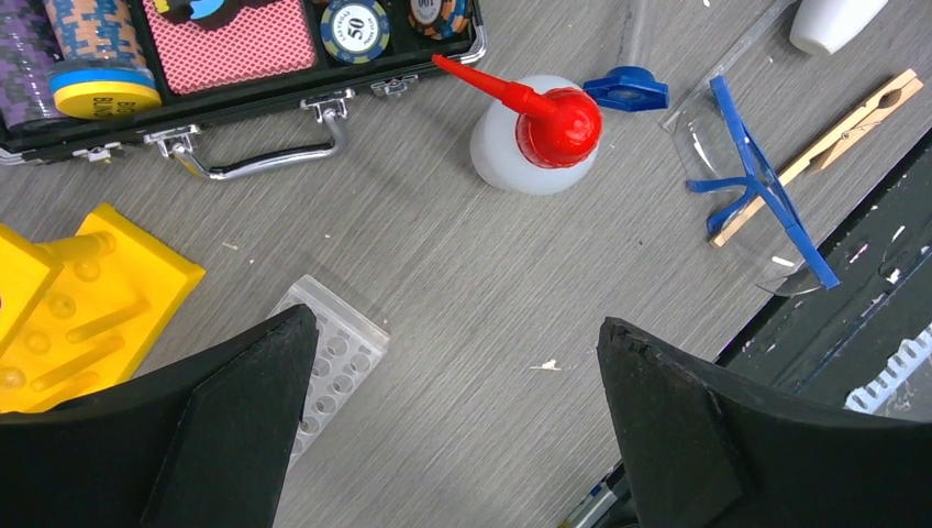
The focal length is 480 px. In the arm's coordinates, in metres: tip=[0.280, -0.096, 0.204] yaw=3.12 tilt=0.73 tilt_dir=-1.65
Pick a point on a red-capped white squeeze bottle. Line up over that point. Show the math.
Red-capped white squeeze bottle: pixel (539, 127)
Where the gripper would land: (446, 251)
Gap right in the picture ~ 0.036 m
Gap up in the picture ~ 0.067 m
Picture right, in the arm's axes = (cos(yaw), sin(yaw)) = (cos(3.12), sin(3.12)) = (-1.000, 0.022)
Picture up, in the arm's axes = (-sin(yaw), cos(yaw)) = (-0.022, -1.000)
Move = gap right * picture right + gap up * picture up = 0.036 * (-1.000, 0.022) + 0.067 * (-0.022, -1.000) = (-0.037, -0.066) m
Target = tip + move = (0.280, -0.096) + (-0.037, -0.066) = (0.243, -0.162) m
Length of the move = sqrt((-0.037)**2 + (-0.066)**2) = 0.076 m
Lined up before the move (within 0.02 m)? 0.076 >= 0.02, so no
